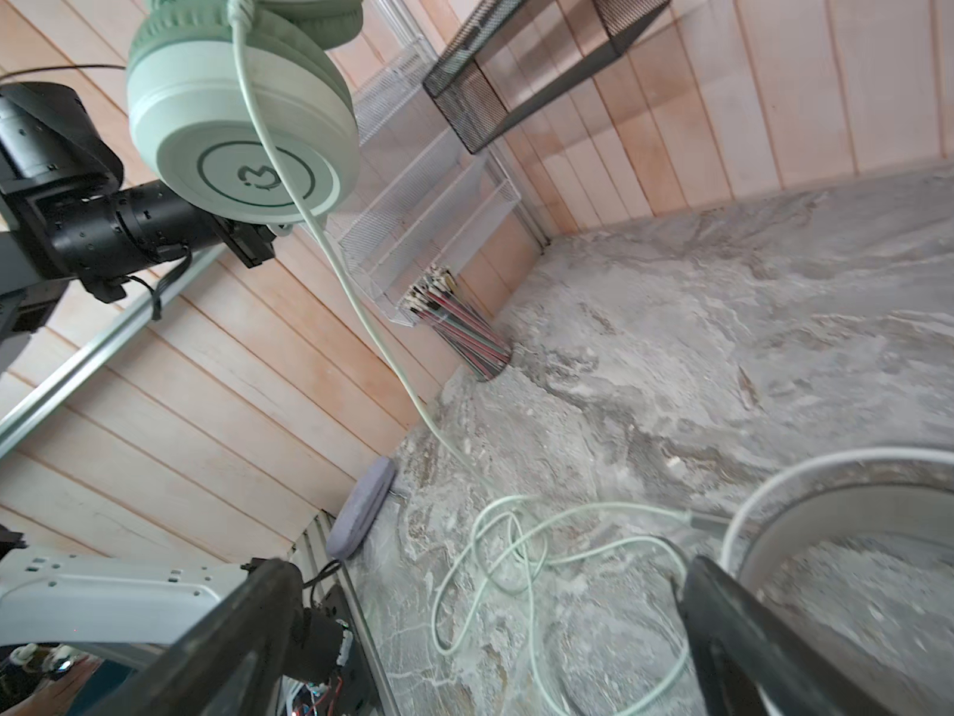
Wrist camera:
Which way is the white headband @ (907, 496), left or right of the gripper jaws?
Should be right.

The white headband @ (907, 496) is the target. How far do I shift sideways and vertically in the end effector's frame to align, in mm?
It's 247 millimetres to the right and 87 millimetres down.

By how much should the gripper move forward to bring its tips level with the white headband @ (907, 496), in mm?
Around 107 millimetres to go.

